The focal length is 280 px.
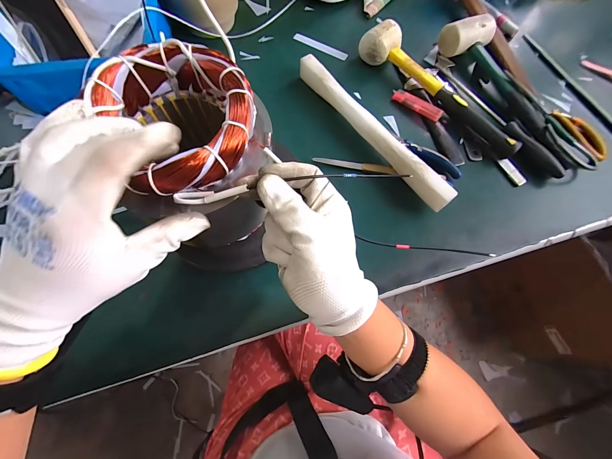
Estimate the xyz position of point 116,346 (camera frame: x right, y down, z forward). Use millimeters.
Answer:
(-209, 129, 307)

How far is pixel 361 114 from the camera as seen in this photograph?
393mm

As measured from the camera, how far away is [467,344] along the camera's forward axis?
3.488 feet

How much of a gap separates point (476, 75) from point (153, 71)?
1.618 ft

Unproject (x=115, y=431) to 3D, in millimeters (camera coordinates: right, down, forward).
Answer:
(-632, 670, 925)

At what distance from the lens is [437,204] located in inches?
13.81

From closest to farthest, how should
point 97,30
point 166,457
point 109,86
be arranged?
1. point 109,86
2. point 97,30
3. point 166,457

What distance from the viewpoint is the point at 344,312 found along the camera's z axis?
207 millimetres

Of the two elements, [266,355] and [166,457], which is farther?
[166,457]

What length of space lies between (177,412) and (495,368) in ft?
3.745

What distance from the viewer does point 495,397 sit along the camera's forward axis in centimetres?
101.8

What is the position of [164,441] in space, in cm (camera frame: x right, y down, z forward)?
(-46.8, 70.1, 92.4)

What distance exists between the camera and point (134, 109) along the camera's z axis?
24.3cm

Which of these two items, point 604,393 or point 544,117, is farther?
point 604,393

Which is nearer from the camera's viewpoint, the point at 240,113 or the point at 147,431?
the point at 240,113

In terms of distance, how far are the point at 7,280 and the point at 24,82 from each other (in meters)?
0.342

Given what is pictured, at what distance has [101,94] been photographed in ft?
0.705

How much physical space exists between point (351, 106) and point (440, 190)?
0.564 ft

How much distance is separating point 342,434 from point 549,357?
1.102m

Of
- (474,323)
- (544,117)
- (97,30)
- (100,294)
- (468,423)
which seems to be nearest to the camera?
(100,294)

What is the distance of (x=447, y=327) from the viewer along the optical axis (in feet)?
3.556

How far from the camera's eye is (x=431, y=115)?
41.7 centimetres

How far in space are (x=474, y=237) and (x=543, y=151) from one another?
165 mm
